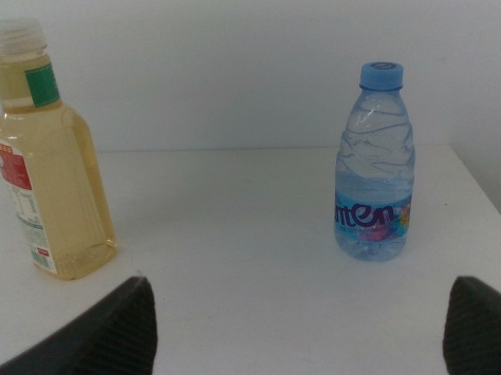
Does the bottle at pixel [41, 141] appear on the left or right relative to the tool tip? Format: JSON
=> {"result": "left"}
how much further does the gripper need to advance to be level with the bottle at pixel [41, 141]
In millimeters, please. Format: JSON
=> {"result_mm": 235}
